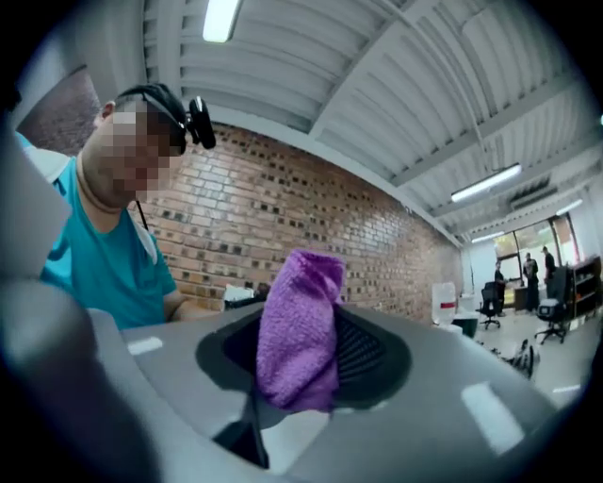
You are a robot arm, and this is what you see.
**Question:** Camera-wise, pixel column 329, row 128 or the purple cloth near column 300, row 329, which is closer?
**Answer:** the purple cloth near column 300, row 329

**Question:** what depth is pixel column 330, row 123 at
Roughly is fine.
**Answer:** 128 centimeters

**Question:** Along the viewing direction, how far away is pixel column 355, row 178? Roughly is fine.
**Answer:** 139 centimeters

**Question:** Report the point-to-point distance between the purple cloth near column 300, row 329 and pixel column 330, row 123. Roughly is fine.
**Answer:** 176 centimeters

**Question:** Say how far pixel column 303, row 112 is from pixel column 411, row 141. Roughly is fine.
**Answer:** 131 centimeters

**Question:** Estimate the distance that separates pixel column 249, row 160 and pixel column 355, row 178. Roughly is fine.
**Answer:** 105 centimeters

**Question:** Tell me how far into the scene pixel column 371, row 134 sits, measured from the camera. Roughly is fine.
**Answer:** 133 centimeters

